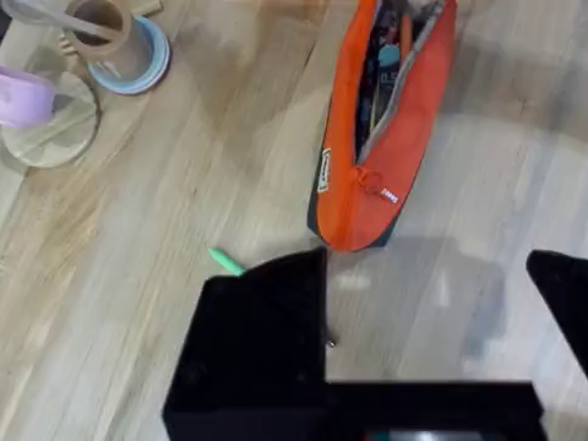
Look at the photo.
Question: Please report the distance between the lens and point x=361, y=248.
Answer: About 0.37 meters

Question: please estimate depth for point x=232, y=254
Answer: About 0.43 meters

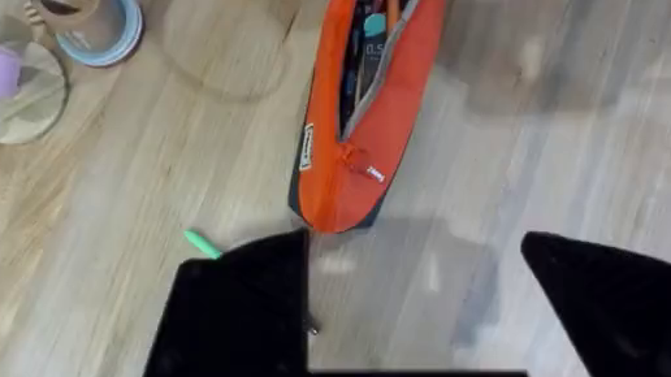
Question: Please report the distance between the lens and point x=113, y=376.
Answer: About 0.40 meters

Question: please estimate depth for point x=411, y=57
Answer: About 0.37 meters

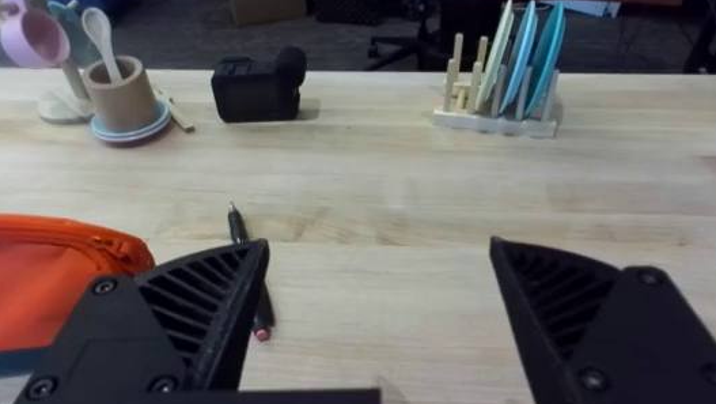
Question: Please report the distance between the lens and point x=402, y=352.
Answer: About 0.32 meters

Question: please estimate depth for point x=381, y=256
Answer: About 0.39 meters

